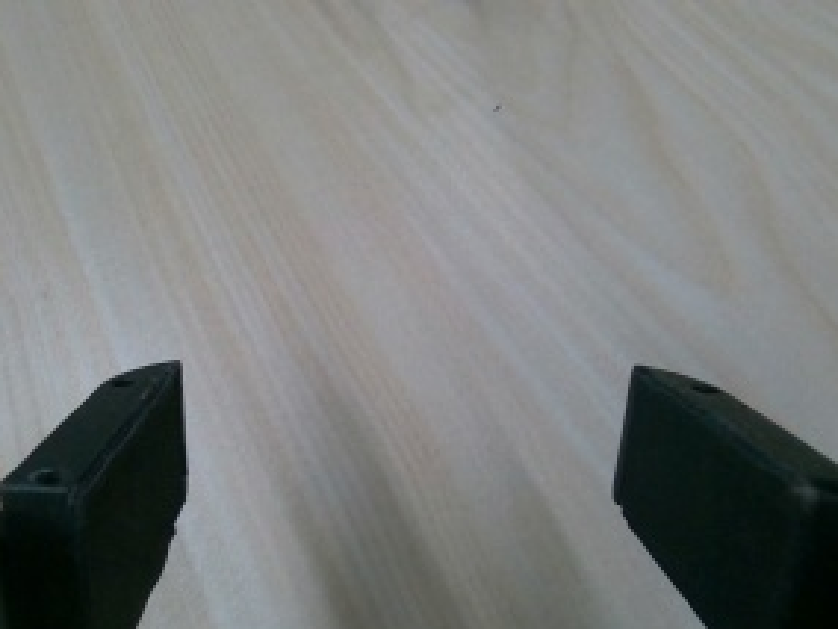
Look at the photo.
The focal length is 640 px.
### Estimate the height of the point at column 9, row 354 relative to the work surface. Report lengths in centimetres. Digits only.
0.0

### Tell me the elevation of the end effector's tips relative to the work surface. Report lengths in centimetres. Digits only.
3.2

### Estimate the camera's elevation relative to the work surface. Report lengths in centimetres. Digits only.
13.9

